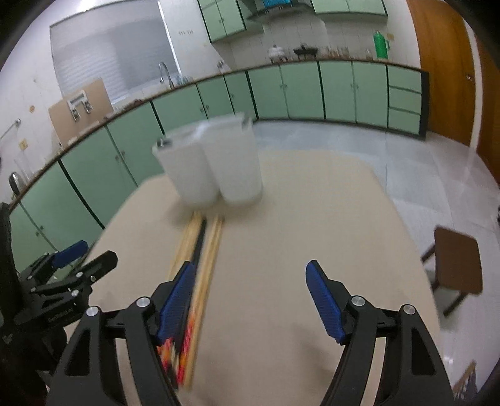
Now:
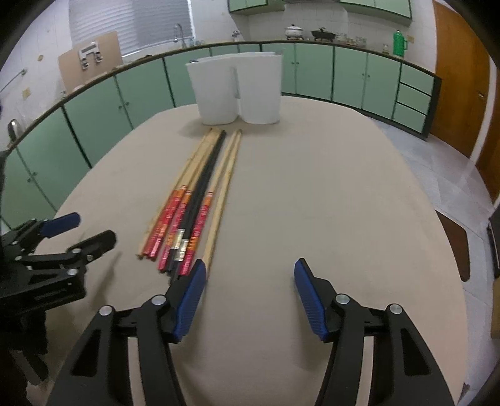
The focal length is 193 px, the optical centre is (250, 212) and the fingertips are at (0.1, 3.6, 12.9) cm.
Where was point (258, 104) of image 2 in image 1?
[236, 184]
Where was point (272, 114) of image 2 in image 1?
[253, 188]
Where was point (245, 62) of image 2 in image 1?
[212, 145]
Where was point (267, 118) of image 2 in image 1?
[248, 193]
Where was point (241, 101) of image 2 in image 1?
[218, 180]
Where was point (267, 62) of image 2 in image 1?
[235, 141]
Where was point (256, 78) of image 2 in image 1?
[227, 159]
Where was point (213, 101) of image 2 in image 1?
[191, 185]
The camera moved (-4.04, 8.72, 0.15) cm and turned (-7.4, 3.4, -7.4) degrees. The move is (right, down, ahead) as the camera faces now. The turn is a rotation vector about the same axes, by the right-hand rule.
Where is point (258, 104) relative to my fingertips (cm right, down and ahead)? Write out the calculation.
Same point in image 1: (236, 184)
Lens distortion: too large to triangulate
Depth by eye ≈ 25.7 cm
Right of the camera ≈ 1.3 cm
Down from the camera ≈ -16.4 cm
Offset = (right, down, depth) − fingertips = (1.3, -16.4, 25.7) − (0.1, 3.6, 12.9) = (1.2, -20.0, 12.8) cm
Between the fingers? no
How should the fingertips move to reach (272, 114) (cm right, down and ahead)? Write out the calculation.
Same point in image 1: (253, 188)
Lens distortion: too large to triangulate
Depth by eye ≈ 26.9 cm
Right of the camera ≈ 3.5 cm
Down from the camera ≈ -15.3 cm
Offset = (right, down, depth) − fingertips = (3.5, -15.3, 26.9) − (0.1, 3.6, 12.9) = (3.4, -18.9, 14.0) cm
Between the fingers? no
